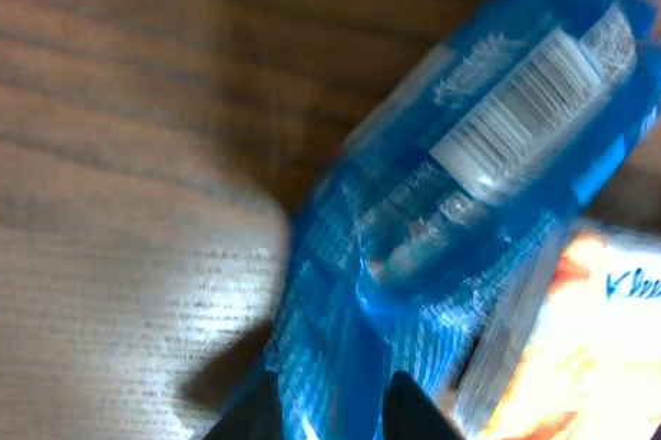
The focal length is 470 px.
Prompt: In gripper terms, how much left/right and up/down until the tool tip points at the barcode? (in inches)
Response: I'd say 1.7 in to the right and 2.1 in up.

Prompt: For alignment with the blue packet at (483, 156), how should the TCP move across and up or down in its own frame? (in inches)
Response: Aligning the claw with the blue packet at (483, 156) in the end effector's frame takes 1.3 in to the right and 1.7 in up.

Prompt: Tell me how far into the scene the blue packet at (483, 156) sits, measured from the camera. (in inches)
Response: About 3.9 in from the camera.

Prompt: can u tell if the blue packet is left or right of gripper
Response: Right!

